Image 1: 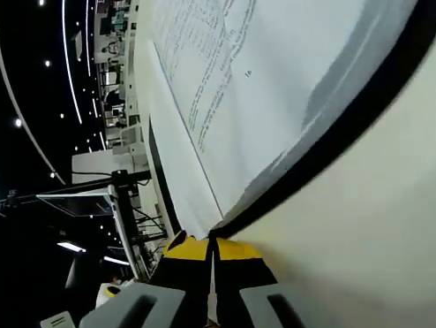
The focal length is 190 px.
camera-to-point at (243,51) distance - 64 mm
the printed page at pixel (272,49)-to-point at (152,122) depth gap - 316 mm
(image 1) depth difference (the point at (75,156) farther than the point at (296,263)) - 3686 mm
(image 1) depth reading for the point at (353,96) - 42 mm
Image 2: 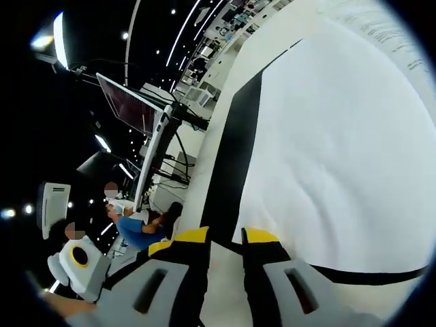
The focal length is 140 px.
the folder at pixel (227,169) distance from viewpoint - 215 mm
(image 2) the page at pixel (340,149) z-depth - 72 mm
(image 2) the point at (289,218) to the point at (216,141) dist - 246 mm
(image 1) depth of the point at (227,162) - 96 mm
